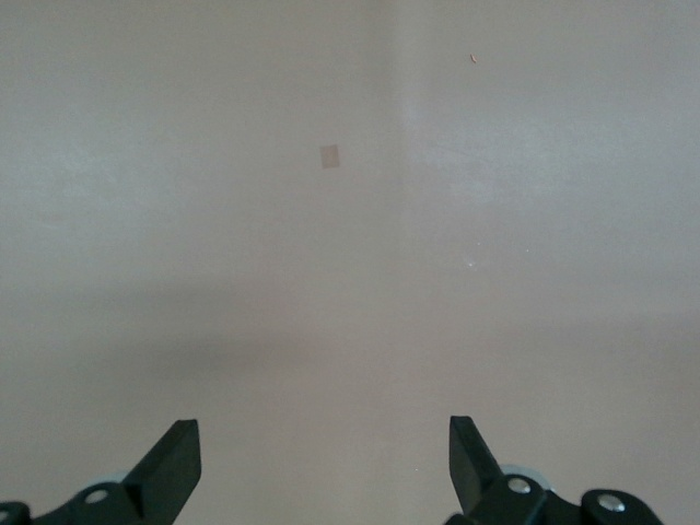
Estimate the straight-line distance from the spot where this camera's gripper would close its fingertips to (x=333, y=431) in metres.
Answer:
0.493

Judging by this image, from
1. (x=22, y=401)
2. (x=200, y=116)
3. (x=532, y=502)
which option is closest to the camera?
(x=532, y=502)

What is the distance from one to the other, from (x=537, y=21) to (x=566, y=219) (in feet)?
0.882

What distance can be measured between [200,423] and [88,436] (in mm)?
166

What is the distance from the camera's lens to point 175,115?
566 mm

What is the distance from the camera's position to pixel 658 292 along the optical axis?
0.610 m

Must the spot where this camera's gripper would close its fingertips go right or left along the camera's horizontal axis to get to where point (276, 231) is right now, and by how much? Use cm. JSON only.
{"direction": "left", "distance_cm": 9.7}

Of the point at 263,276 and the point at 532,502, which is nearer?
the point at 532,502

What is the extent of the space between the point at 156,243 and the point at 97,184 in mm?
111

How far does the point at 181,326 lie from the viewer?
600 millimetres

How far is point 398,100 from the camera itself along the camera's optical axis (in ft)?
1.873

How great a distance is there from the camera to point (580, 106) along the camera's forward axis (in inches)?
22.71

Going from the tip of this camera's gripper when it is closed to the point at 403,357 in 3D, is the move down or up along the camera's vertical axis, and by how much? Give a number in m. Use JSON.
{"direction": "down", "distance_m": 0.067}

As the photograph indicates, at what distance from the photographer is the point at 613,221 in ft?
1.956

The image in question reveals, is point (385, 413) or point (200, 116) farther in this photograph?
point (385, 413)

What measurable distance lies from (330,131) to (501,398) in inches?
17.91

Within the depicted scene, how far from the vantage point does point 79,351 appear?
1.971 feet

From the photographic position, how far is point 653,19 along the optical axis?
0.565m

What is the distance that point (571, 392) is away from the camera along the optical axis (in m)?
0.624

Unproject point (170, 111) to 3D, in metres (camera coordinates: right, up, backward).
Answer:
(-0.246, 0.210, -0.565)

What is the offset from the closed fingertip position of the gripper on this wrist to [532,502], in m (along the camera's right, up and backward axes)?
(0.052, 0.007, 0.066)

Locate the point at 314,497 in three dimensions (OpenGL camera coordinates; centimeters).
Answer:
(-5.9, -34.6, -63.5)

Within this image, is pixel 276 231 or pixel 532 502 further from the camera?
pixel 276 231

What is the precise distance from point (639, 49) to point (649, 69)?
3.0 centimetres

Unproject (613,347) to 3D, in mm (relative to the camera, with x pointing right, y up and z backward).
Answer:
(381, -118, -618)

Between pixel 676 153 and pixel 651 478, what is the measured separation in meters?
0.486

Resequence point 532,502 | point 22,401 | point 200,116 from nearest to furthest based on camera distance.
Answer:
point 532,502 → point 200,116 → point 22,401
